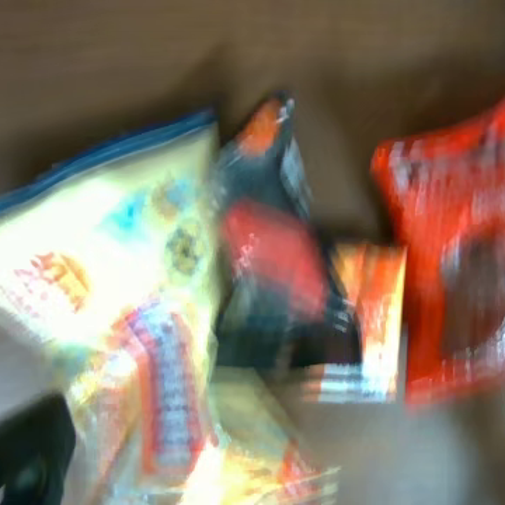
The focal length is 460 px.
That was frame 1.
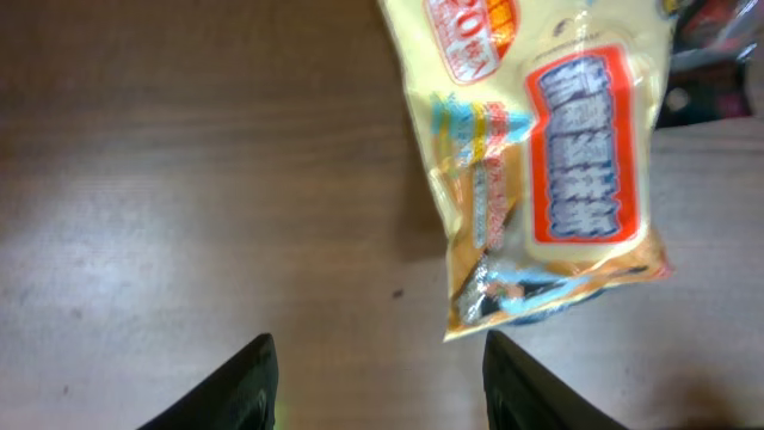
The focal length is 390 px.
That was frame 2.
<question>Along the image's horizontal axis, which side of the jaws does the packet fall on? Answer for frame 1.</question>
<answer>right</answer>
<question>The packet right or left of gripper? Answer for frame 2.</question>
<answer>right</answer>
